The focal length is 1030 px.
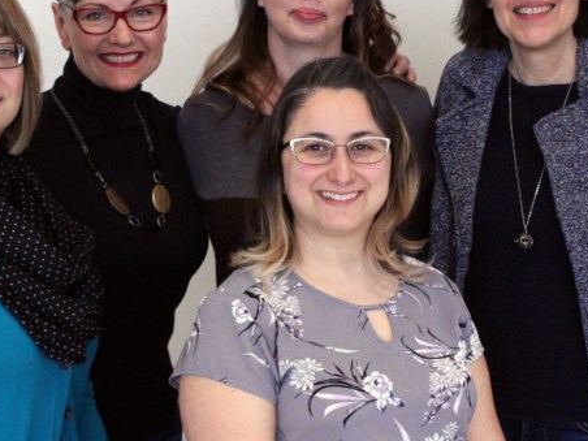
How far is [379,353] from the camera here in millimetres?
1648

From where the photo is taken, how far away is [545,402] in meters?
2.06

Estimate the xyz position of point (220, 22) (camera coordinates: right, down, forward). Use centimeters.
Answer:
(-23, -61, 322)

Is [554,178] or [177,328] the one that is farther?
[177,328]

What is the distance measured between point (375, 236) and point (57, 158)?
0.72 metres

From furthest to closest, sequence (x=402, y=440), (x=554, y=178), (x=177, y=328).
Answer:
(x=177, y=328) → (x=554, y=178) → (x=402, y=440)

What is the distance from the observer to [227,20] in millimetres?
3219

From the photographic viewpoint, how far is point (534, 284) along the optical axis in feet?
6.81

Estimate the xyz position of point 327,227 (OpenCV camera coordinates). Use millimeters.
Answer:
(56, 11, 1720)

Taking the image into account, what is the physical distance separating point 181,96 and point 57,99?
3.48 ft

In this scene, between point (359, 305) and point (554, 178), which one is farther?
point (554, 178)

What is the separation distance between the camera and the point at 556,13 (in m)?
2.07

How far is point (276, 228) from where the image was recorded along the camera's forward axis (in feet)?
5.81

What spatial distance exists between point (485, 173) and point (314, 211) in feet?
1.86

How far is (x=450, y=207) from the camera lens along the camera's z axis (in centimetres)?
219

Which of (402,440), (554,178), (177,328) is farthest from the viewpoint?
(177,328)

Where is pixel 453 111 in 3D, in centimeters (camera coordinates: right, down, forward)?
(35, -24, 223)

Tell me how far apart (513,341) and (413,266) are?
37cm

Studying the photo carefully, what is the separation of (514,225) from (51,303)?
944 millimetres

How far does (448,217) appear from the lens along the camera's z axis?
7.19ft

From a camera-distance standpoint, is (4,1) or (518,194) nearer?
(4,1)

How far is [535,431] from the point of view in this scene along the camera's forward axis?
2.09 m

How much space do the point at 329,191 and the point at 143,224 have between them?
57 cm
